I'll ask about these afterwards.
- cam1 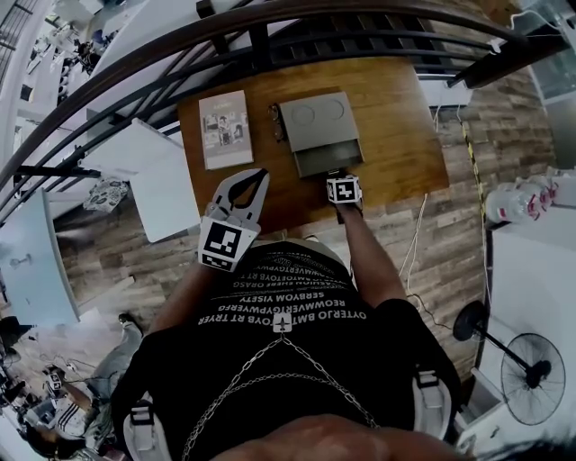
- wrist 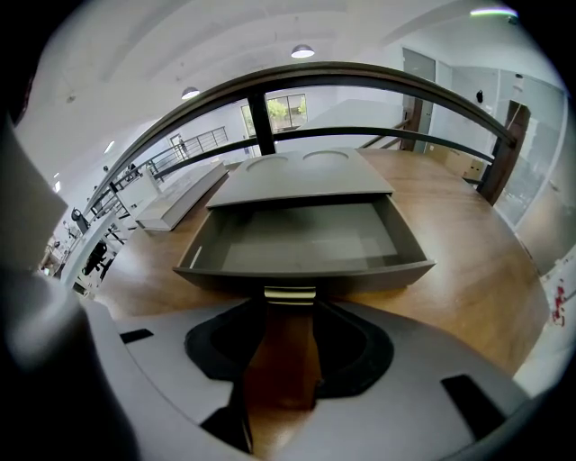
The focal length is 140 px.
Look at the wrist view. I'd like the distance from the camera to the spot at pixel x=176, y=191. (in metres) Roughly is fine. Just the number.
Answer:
0.29
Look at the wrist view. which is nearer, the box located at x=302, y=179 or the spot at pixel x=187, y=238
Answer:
box located at x=302, y=179
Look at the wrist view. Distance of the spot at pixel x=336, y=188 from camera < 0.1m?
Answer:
no
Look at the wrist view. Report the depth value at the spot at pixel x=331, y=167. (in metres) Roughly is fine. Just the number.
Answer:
0.19
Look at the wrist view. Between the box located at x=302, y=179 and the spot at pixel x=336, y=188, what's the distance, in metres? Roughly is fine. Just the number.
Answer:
0.05
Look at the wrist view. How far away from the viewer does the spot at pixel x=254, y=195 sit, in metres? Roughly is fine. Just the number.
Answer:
0.17
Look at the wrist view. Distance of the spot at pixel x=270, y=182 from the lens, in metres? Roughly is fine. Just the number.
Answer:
0.19
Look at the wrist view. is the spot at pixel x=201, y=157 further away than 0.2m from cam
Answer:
yes
